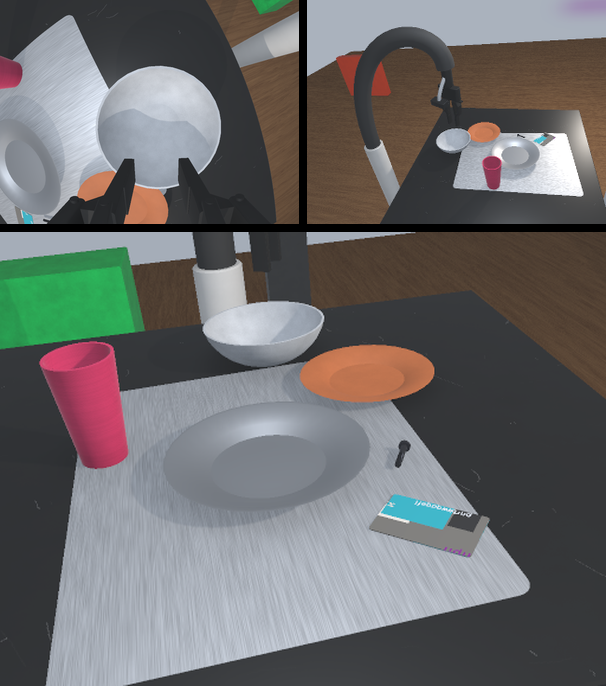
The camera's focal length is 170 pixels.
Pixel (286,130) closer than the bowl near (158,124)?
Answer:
no
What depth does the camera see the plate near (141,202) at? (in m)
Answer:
0.260
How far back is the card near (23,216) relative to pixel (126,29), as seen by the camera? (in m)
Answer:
0.040
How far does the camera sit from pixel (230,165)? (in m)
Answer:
0.255
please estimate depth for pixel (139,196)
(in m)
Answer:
0.259
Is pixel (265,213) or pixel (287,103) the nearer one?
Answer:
pixel (265,213)
